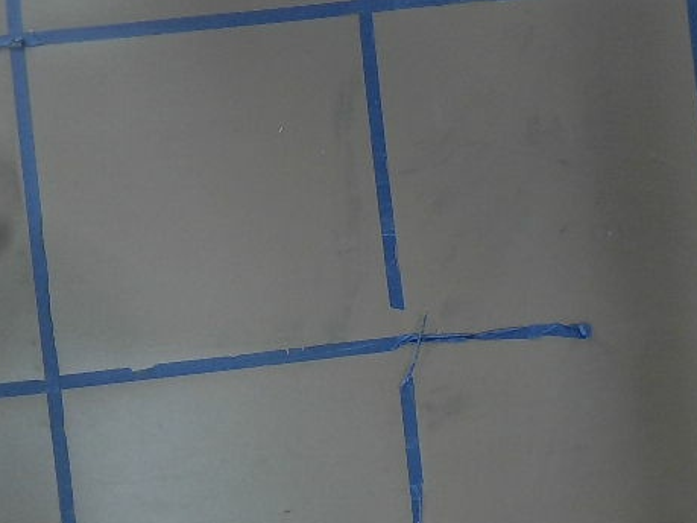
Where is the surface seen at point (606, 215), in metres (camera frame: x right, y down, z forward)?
(0.184, -0.033, 0.497)

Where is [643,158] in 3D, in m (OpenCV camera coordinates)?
(0.210, -0.073, 0.498)

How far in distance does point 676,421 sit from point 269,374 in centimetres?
29.2

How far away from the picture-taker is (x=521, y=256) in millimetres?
496

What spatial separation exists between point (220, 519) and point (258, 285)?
16.6cm

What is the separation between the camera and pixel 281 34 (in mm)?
501

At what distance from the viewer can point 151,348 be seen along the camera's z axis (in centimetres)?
49.3

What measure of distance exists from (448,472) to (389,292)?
13.4 cm

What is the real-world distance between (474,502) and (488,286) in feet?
0.503

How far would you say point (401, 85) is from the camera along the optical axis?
0.500 metres

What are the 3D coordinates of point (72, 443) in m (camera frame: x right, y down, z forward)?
(-0.191, 0.126, 0.491)

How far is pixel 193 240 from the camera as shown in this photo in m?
0.496

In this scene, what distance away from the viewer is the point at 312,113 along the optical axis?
499 mm

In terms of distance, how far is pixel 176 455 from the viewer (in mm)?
491

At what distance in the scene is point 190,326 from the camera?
49.4 cm

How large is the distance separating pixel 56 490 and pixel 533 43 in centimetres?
45.7

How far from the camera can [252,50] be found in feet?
1.642

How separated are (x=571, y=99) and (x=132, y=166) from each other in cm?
31.1
